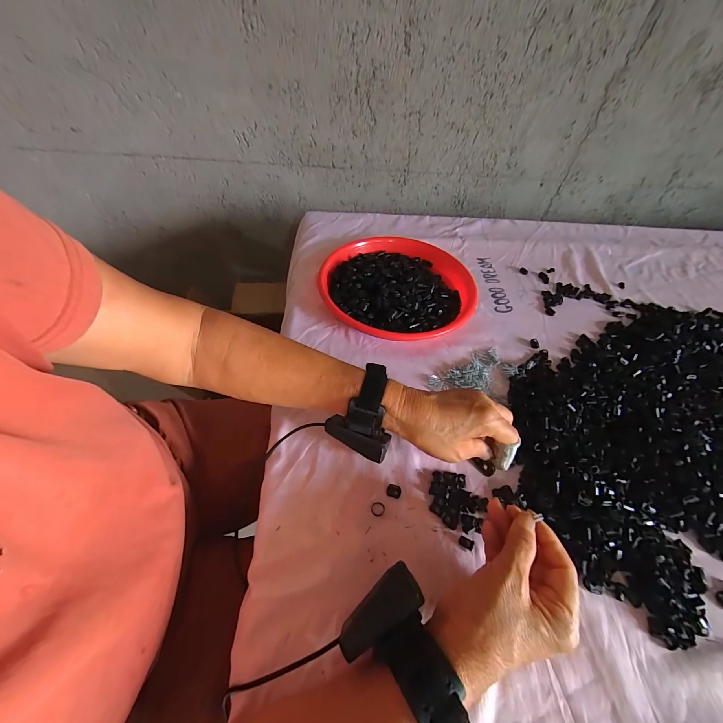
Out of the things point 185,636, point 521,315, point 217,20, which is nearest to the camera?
point 185,636

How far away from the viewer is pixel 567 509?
31.9 cm

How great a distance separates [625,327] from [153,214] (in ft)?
3.65

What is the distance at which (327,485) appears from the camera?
33.9 cm

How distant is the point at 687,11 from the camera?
0.61 meters

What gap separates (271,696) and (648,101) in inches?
48.11

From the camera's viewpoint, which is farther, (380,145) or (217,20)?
(380,145)

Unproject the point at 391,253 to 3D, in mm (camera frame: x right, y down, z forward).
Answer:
(57, -205, 596)

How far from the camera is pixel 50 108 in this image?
66.8cm

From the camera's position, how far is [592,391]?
41.1cm

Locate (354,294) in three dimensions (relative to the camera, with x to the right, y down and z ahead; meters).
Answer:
(-0.011, -0.104, 0.488)

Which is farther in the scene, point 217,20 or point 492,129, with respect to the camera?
point 492,129

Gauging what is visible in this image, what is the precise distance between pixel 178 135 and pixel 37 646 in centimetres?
90.2

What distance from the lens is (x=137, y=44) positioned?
1.962 ft

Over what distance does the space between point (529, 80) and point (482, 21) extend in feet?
0.50

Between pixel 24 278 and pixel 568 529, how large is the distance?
0.47 meters

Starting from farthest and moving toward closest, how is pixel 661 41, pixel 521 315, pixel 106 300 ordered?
pixel 661 41, pixel 521 315, pixel 106 300

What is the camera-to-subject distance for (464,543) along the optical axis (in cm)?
31.2

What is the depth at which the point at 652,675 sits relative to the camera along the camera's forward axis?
25.9 cm

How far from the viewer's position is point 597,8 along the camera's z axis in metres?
0.60

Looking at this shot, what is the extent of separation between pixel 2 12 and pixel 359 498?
3.338 feet

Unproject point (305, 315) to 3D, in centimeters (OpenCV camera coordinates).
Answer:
(-8.7, -7.1, 49.0)

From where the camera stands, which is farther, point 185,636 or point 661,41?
point 661,41
